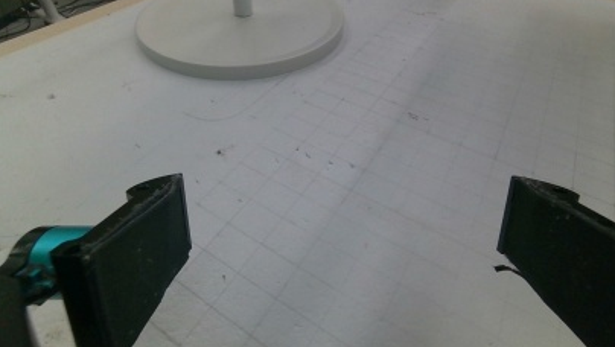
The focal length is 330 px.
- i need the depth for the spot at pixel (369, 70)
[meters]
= 0.298
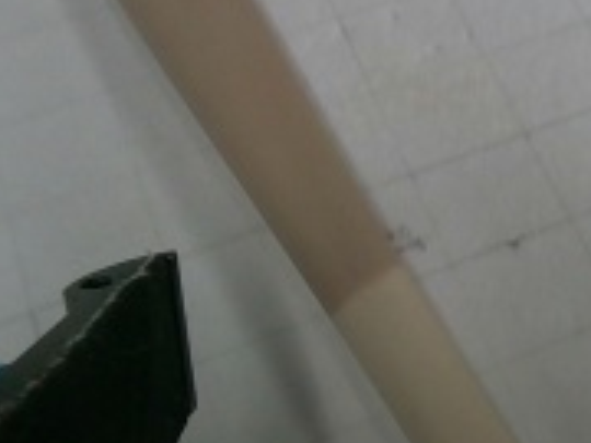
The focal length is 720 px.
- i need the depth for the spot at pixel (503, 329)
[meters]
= 0.120
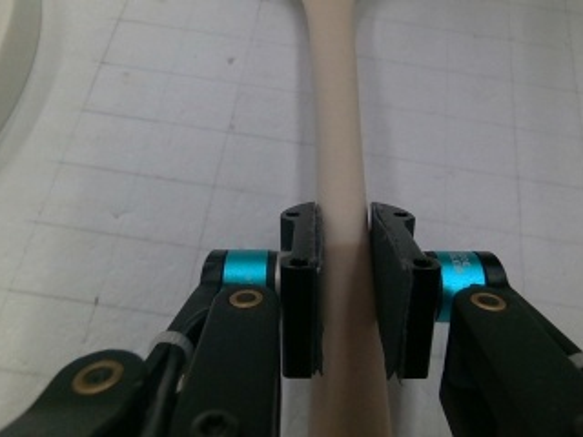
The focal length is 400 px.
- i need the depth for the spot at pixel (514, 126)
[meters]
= 0.132
